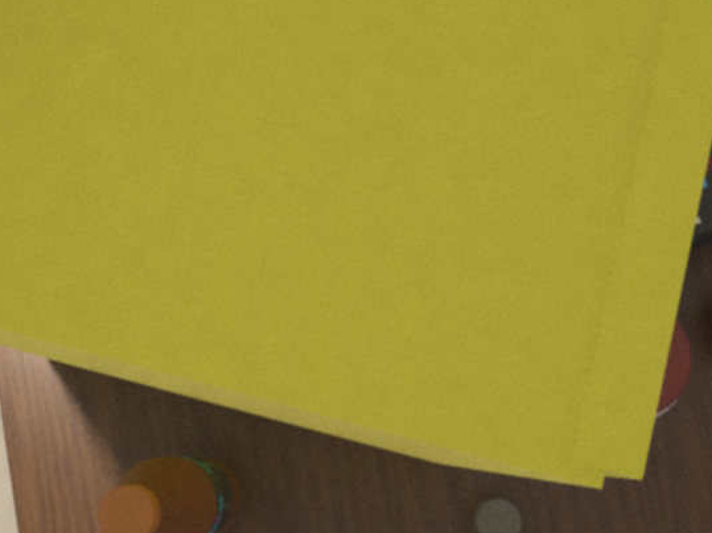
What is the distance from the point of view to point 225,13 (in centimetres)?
22.0

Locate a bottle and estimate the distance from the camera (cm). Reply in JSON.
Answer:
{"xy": [171, 505], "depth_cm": 59.8}

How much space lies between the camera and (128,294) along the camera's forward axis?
21.1 centimetres

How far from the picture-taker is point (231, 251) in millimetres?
212

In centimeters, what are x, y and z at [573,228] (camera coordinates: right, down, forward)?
(4.2, -0.7, 21.1)

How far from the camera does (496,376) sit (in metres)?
0.21

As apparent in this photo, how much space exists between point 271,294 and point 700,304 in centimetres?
64.5

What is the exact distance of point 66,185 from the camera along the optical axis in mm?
215

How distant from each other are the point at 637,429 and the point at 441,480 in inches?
23.25

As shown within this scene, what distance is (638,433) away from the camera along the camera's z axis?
0.667ft

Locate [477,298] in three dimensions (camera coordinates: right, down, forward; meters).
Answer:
(0.023, 0.006, 0.209)

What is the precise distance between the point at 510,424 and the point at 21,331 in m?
0.10

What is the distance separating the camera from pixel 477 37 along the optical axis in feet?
0.71

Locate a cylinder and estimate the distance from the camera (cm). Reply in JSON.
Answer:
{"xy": [497, 520], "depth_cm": 74.6}

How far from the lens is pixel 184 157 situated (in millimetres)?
215

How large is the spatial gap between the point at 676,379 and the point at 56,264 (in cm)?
55.2
